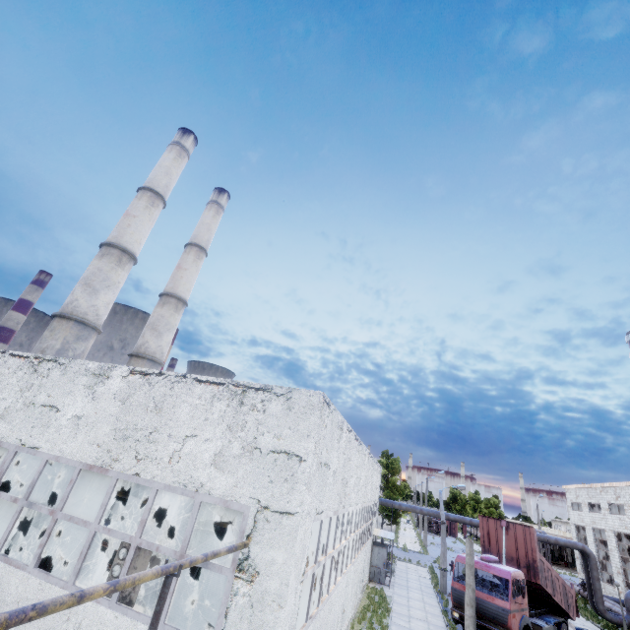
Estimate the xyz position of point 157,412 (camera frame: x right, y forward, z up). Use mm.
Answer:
(-4463, 8898, -2767)

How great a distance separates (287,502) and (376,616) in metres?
16.0

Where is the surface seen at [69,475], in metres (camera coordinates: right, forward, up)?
(-11.04, 14.16, -7.24)

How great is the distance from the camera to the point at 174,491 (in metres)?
7.76

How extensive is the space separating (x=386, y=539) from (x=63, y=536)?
43123 mm

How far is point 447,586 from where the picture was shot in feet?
87.6

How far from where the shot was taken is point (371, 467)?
2083cm

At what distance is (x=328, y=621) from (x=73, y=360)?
11967 millimetres

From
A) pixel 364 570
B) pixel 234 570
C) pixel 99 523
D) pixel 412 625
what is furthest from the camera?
pixel 364 570

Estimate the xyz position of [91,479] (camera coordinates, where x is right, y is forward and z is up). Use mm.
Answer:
(-9825, 13820, -7234)

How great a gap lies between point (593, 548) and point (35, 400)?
54.6 meters

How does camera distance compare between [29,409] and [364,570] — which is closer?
[29,409]

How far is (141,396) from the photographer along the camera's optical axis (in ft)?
30.5

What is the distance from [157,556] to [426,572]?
3286cm

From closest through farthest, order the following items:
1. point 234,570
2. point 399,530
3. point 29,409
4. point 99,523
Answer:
point 234,570
point 99,523
point 29,409
point 399,530

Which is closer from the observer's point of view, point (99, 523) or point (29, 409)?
point (99, 523)

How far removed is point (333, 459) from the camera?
9547 mm

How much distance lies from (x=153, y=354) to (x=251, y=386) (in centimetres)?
2225

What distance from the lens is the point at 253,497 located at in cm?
724

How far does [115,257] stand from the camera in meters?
23.4

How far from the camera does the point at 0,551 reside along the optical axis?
26.6ft

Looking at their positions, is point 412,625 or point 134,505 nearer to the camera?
point 134,505

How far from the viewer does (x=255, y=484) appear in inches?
290
